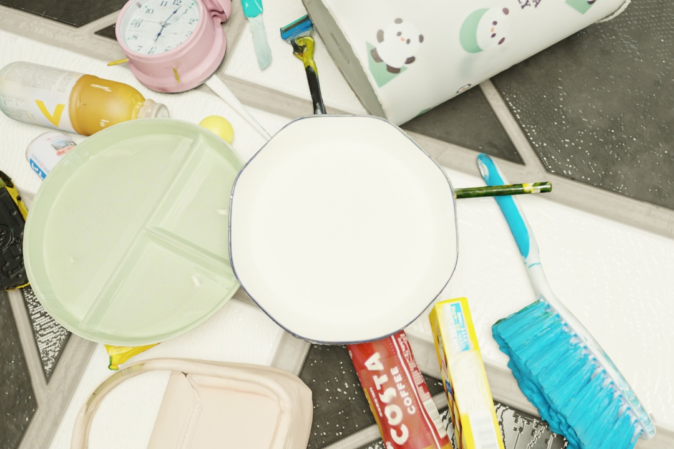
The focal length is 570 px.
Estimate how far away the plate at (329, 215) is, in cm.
51.6
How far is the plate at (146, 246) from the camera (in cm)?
55.6
